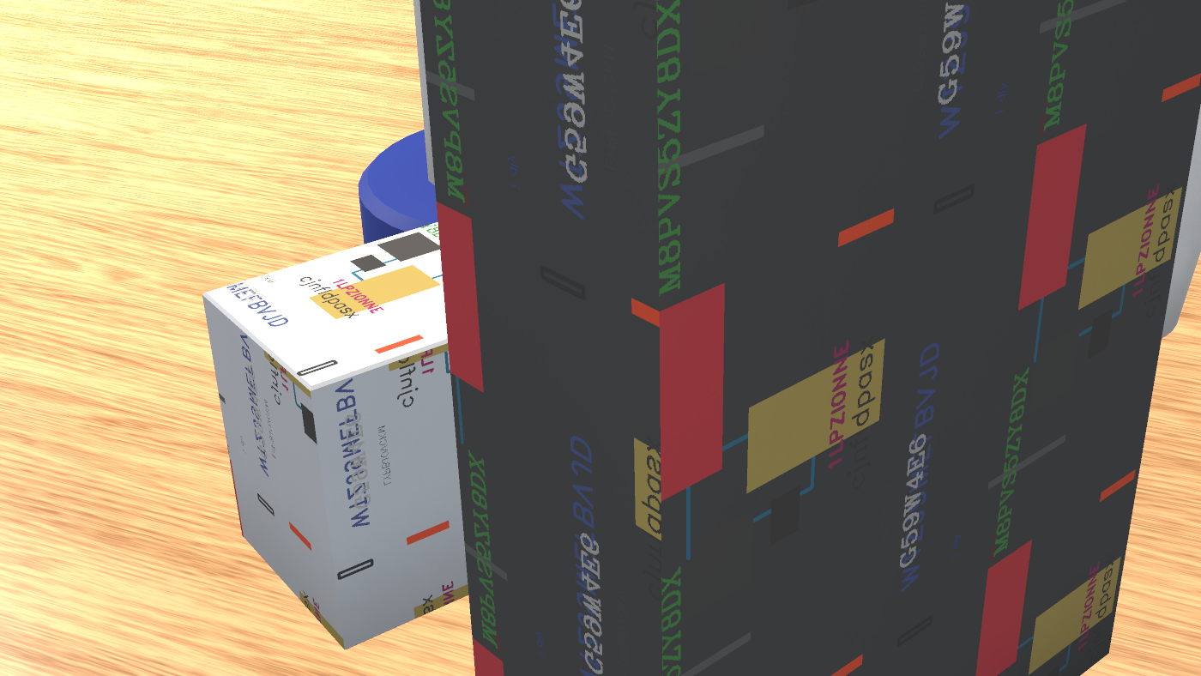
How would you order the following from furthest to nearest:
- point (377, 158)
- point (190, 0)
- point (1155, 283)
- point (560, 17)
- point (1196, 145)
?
1. point (190, 0)
2. point (377, 158)
3. point (1196, 145)
4. point (1155, 283)
5. point (560, 17)

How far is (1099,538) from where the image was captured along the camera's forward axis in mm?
376

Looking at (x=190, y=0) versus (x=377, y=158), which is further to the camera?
(x=190, y=0)

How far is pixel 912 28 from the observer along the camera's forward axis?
0.258 m

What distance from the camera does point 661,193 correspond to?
0.760 ft

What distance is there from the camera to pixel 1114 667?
0.401m

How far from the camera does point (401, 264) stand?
43.3 cm

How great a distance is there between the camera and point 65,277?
0.617 metres

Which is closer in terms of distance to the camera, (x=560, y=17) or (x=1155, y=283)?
(x=560, y=17)

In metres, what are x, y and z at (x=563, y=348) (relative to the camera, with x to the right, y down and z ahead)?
(-0.006, 0.002, 0.264)

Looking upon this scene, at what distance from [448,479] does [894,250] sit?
0.566 ft

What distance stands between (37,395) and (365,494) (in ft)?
0.634

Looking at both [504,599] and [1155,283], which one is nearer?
[504,599]

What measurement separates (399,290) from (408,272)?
1.1 cm

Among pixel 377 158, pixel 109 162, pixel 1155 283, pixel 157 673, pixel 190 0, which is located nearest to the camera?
pixel 1155 283

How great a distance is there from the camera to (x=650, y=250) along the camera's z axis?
9.33 inches

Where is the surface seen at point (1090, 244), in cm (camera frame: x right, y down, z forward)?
(10.1, -1.9, 32.3)

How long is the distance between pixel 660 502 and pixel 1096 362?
13.2 centimetres

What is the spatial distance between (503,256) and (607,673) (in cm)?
8.1

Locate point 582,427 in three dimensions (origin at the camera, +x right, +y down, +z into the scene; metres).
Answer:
(-0.003, 0.015, 0.268)

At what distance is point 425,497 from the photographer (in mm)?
410

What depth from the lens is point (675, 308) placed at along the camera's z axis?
24.3 centimetres

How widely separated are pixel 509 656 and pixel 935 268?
0.115m
